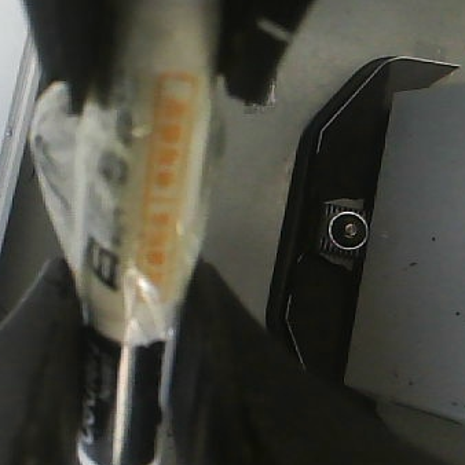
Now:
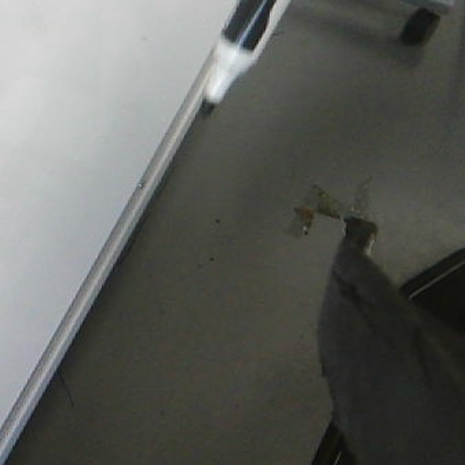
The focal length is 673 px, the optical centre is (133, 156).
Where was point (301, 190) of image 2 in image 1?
hidden
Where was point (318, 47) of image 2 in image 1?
out of view
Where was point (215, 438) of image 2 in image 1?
hidden
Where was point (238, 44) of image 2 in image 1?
moved
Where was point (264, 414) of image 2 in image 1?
hidden
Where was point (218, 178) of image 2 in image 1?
hidden
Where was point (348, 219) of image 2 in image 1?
hidden
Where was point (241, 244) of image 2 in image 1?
hidden
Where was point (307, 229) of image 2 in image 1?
hidden
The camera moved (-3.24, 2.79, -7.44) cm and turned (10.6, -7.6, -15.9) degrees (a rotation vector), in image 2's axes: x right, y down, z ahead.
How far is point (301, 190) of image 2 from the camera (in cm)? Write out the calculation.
Same point in image 1: hidden, so can't triangulate
Estimated depth ≈ 113.7 cm
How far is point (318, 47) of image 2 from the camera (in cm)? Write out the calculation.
Same point in image 1: out of view, so can't triangulate
Estimated depth ≈ 122.1 cm
